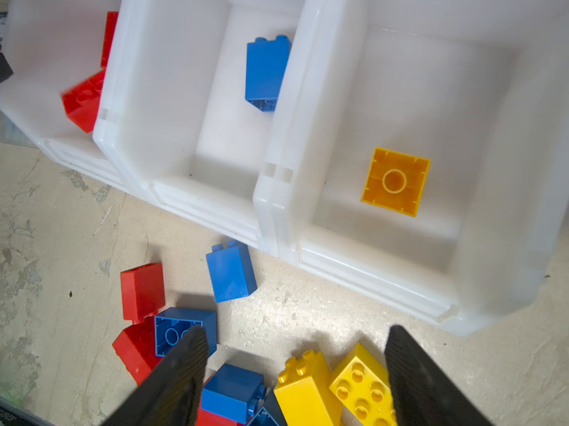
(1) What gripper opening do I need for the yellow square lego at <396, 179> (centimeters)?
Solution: 3.1 cm
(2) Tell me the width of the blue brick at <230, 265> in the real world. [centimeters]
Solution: 3.5 cm
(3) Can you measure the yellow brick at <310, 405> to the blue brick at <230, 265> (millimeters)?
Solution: 108 mm
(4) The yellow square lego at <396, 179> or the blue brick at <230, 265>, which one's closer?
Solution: the yellow square lego
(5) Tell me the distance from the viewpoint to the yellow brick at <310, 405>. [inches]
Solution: 7.2 in
